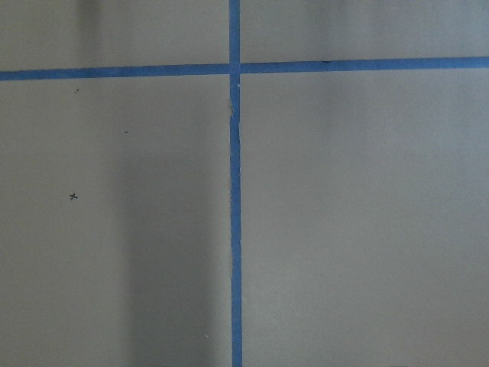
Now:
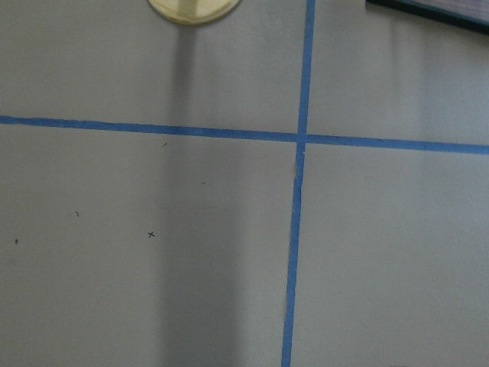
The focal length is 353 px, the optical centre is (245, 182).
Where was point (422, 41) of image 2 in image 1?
out of view
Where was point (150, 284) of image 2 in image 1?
[79, 251]
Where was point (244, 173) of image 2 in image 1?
[171, 115]
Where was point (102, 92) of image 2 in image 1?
out of view
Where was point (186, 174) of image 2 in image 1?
[106, 123]
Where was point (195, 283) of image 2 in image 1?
[129, 246]
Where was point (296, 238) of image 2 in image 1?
[237, 185]
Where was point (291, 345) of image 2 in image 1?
[241, 304]
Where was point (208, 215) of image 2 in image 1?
[135, 168]
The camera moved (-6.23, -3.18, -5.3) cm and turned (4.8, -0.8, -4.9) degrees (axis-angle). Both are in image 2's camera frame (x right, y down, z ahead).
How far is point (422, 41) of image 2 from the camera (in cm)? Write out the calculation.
Same point in image 1: out of view, so can't triangulate
Estimated depth ~ 40.4 cm
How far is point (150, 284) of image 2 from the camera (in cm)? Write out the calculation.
Same point in image 1: (79, 251)
Lens distortion: small
Without the rotation = (79, 251) rotated by (-4.8, 0.8, 4.9) degrees = (75, 267)
Shift in x = 75 - 150 = -75 px
Pixels from centre = 75 - 245 = -170 px
Depth = (focal length * move right - pixels from centre * move ahead) / shift = (353 * (-6.23) - (-170) * (-5.3)) / (-75) = (-2199.19 - 901) / (-75) = -3100.19 / (-75) = 41.3 cm
